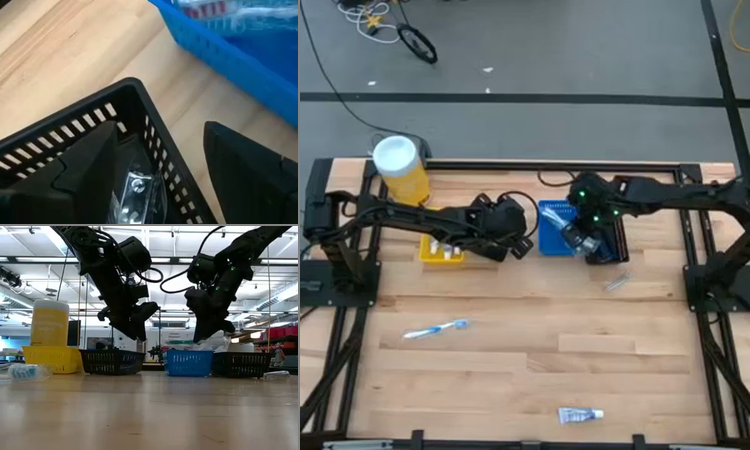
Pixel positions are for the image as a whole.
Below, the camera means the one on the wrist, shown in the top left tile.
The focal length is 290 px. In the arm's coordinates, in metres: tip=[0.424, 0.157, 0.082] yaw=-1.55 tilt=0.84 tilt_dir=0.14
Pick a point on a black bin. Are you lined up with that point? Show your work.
Black bin: pixel (25, 150)
Spot straight below the gripper: (166, 160)
Error right in the picture ~ -0.078 m
Error up in the picture ~ 0.010 m
Picture right, in the arm's axes = (cos(yaw), sin(yaw)) = (cos(-1.55), sin(-1.55)) = (0.021, -1.000)
Picture up, in the arm's axes = (-sin(yaw), cos(yaw)) = (1.000, 0.021)
Move = error right * picture right + error up * picture up = -0.078 * (0.021, -1.000) + 0.010 * (1.000, 0.021) = (0.008, 0.078) m
New position = tip + move = (0.424, 0.157) + (0.008, 0.078) = (0.432, 0.235) m
Length of the move = sqrt(0.008**2 + 0.078**2) = 0.078 m
Lined up (within 0.02 m)? 0.078 >= 0.02, so no
